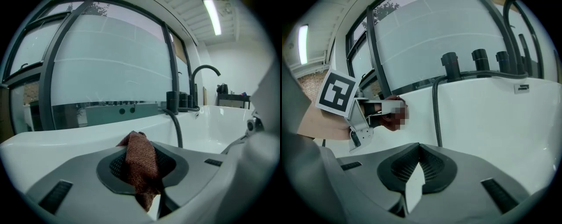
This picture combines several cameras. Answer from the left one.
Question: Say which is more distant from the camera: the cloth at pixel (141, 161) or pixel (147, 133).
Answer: pixel (147, 133)

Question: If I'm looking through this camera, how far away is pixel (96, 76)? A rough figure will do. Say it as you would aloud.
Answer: forty-six centimetres

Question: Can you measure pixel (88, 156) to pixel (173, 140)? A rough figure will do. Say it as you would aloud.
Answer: nineteen centimetres

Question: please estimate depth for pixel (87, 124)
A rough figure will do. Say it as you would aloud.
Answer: forty-seven centimetres

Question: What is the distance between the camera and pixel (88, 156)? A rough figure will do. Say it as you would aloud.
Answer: six centimetres

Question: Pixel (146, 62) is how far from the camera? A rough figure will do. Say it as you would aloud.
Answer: seventy centimetres

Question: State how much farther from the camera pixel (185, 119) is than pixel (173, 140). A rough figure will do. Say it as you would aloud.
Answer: five centimetres

